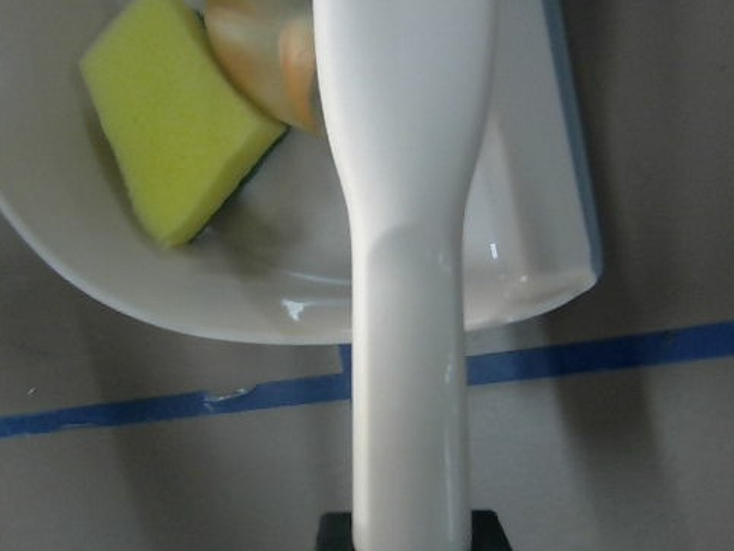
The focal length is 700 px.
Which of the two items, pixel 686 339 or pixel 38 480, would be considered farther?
pixel 38 480

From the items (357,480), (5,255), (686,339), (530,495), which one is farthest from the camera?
(5,255)

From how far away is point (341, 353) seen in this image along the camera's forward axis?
24.4cm

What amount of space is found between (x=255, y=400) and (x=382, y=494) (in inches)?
5.22

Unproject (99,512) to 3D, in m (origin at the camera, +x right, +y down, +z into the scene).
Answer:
(-0.114, 0.101, 0.293)

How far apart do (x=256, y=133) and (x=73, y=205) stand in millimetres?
64

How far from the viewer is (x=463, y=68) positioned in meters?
0.144

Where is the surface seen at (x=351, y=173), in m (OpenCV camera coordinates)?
(-0.003, -0.021, 0.147)

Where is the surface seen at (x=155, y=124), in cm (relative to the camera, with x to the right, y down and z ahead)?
(-7.0, -5.0, 23.2)

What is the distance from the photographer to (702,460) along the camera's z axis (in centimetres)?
20.7

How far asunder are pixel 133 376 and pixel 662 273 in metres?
0.197

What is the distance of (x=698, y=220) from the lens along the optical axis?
0.656 ft

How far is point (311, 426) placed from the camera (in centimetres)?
25.2

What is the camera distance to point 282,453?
258 mm

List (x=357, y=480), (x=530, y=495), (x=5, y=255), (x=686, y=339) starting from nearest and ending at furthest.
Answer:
(x=357, y=480), (x=686, y=339), (x=530, y=495), (x=5, y=255)

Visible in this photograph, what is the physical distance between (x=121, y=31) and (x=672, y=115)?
0.571ft

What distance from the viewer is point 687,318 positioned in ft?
0.668

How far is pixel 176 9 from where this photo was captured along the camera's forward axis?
0.227 meters

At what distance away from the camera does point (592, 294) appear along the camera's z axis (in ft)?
0.695

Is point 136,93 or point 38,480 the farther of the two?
point 38,480

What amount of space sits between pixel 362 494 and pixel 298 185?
0.127m

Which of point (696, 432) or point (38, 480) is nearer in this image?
point (696, 432)

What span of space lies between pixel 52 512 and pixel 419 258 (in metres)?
0.246
